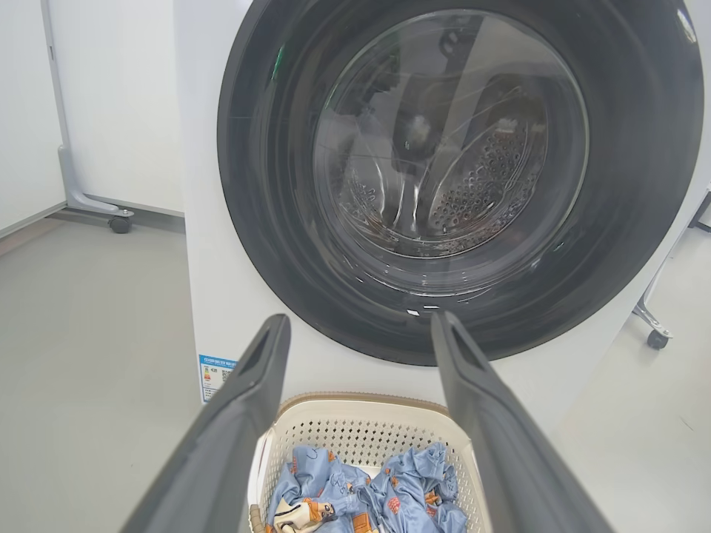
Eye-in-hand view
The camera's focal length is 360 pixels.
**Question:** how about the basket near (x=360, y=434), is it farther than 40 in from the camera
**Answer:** no

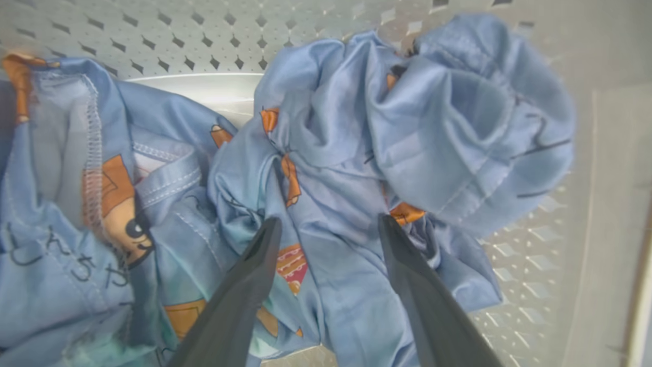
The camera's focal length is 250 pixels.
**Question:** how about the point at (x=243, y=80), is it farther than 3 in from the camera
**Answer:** yes

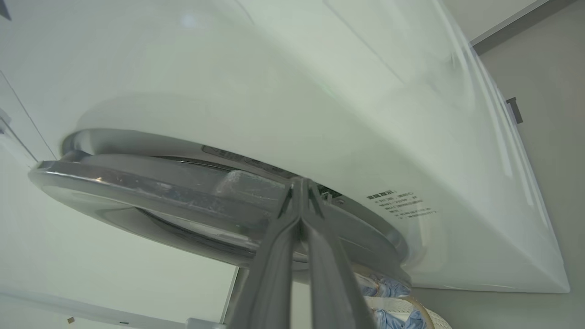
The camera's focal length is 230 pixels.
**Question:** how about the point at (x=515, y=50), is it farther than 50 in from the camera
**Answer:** no

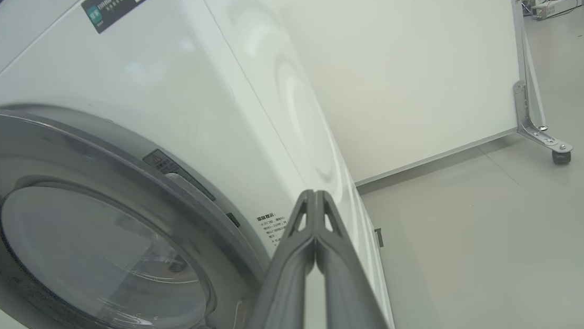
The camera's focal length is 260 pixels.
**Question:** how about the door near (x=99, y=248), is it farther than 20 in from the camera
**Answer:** no

